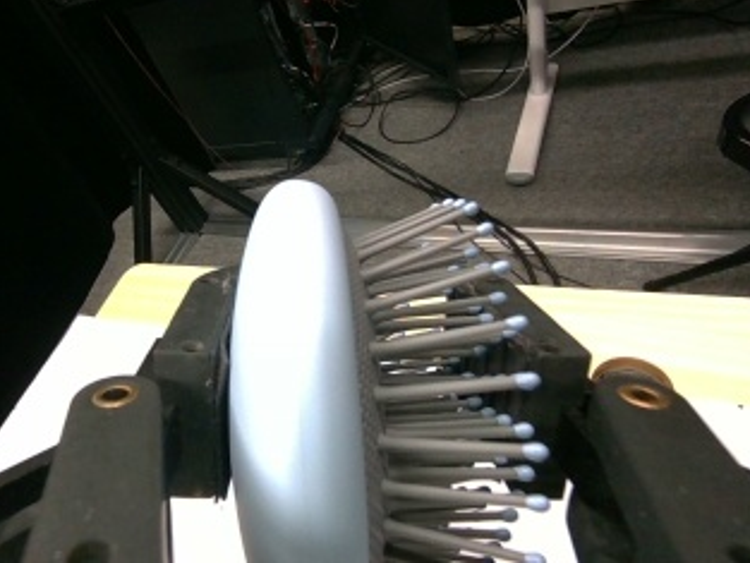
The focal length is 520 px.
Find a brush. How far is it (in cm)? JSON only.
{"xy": [384, 456], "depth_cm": 8.4}
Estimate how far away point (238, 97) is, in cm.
156.8
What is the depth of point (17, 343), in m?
1.325
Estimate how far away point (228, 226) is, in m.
1.720
